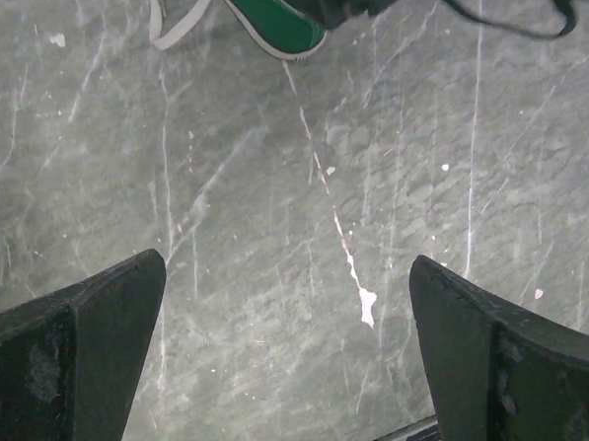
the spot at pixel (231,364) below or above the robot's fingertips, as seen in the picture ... below
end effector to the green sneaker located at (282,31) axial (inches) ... 9.8
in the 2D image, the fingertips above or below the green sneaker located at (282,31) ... below
